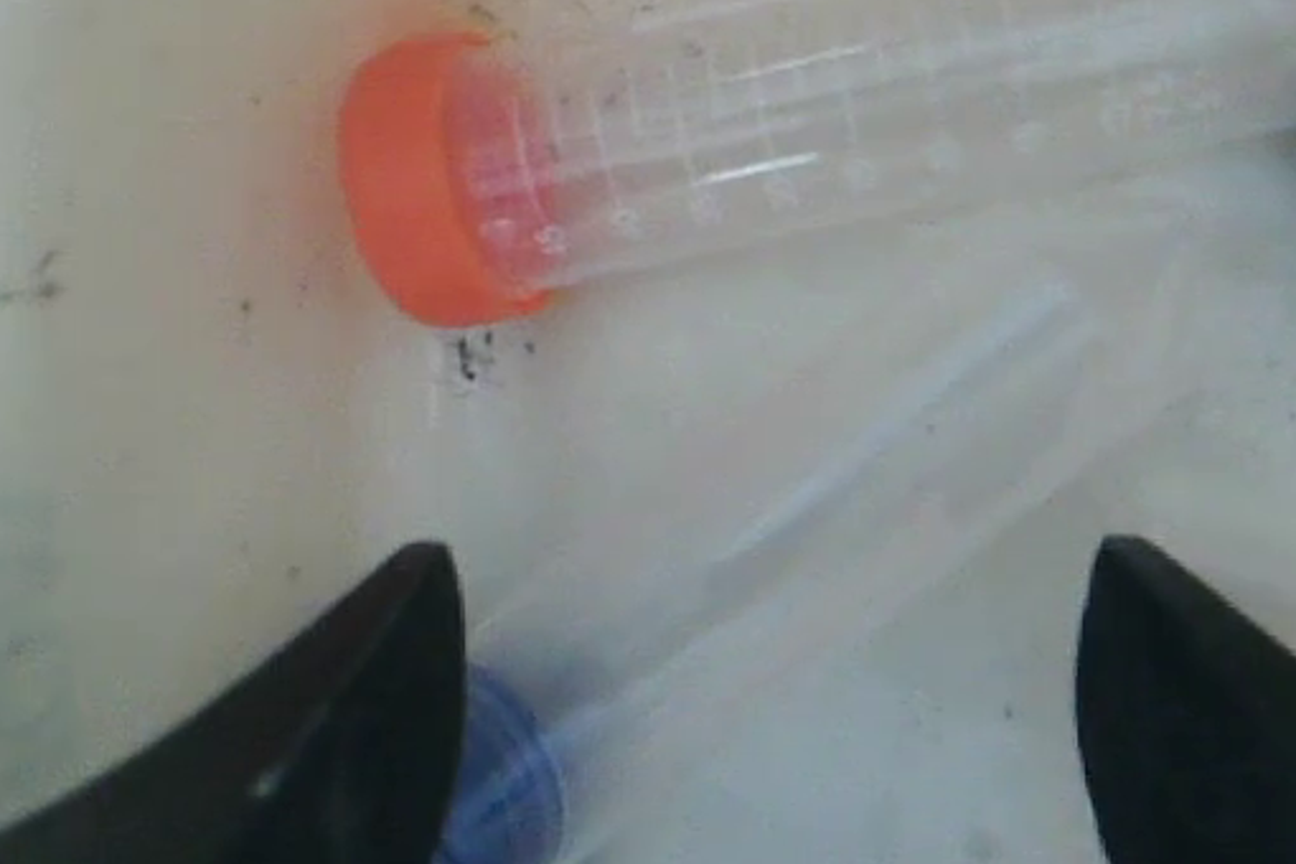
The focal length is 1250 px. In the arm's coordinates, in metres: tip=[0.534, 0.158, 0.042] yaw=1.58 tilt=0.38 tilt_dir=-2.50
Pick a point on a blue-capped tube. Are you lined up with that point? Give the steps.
Blue-capped tube: pixel (809, 506)
Spot straight below the gripper: (841, 533)
Gap right in the picture ≈ -0.004 m
Gap up in the picture ≈ 0.003 m
Picture right, in the arm's axes = (cos(yaw), sin(yaw)) = (cos(1.58), sin(1.58)) = (-0.009, 1.000)
Picture up, in the arm's axes = (-sin(yaw), cos(yaw)) = (-1.000, -0.009)
Move = gap right · picture right + gap up · picture up = -0.004 · (-0.009, 1.000) + 0.003 · (-1.000, -0.009) = (-0.003, -0.004) m
New position = tip + move = (0.534, 0.158) + (-0.003, -0.004) = (0.531, 0.154) m
Length of the move = √((-0.003)² + (-0.004)²) = 0.005 m
Lined up (within 0.02 m)? 0.005 < 0.02, so yes
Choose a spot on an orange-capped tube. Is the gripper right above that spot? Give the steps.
Orange-capped tube: pixel (834, 123)
Spot straight below the gripper: (841, 533)
Gap right in the picture ≈ -0.001 m
Gap up in the picture ≈ 0.051 m
Picture right, in the arm's axes = (cos(yaw), sin(yaw)) = (cos(1.58), sin(1.58)) = (-0.009, 1.000)
Picture up, in the arm's axes = (-sin(yaw), cos(yaw)) = (-1.000, -0.009)
Move = gap right · picture right + gap up · picture up = -0.001 · (-0.009, 1.000) + 0.051 · (-1.000, -0.009) = (-0.051, -0.001) m
New position = tip + move = (0.534, 0.158) + (-0.051, -0.001) = (0.483, 0.157) m
Length of the move = √((-0.051)² + (-0.001)²) = 0.051 m
Lined up (within 0.02 m)? 0.051 ≥ 0.02, so no
